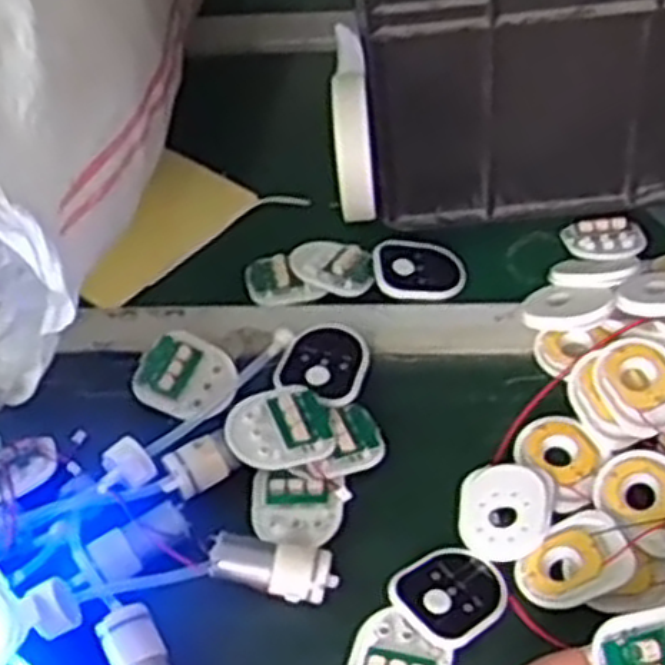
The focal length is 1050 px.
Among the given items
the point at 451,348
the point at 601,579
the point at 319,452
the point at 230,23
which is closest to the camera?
the point at 601,579

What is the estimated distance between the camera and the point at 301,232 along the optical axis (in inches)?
27.60

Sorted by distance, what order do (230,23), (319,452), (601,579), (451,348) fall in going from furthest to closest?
(230,23)
(451,348)
(319,452)
(601,579)

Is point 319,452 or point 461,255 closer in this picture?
point 319,452

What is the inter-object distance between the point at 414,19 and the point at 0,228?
24.7cm

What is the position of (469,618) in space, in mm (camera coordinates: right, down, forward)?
(68, 141, 506)

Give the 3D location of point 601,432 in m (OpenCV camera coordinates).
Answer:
(0.147, 0.054, 0.565)

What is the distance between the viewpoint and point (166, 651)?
503 millimetres

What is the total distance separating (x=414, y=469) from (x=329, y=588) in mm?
85

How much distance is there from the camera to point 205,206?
73.2 cm

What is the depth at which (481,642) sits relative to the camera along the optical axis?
50.1cm

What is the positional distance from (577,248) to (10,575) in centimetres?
38.2

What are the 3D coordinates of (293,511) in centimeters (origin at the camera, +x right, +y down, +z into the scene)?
(-2.1, 9.6, 55.8)

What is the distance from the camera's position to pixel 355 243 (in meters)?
0.681

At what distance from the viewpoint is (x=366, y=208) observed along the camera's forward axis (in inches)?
26.68

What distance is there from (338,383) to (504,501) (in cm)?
11.7

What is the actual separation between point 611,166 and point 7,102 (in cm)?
35.7

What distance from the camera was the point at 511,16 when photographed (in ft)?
1.893

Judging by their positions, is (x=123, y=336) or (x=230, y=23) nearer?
(x=123, y=336)

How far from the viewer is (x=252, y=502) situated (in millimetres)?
564

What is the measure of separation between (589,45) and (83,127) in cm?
28.8

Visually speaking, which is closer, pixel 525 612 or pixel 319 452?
pixel 525 612

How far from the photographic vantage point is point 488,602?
0.514 m
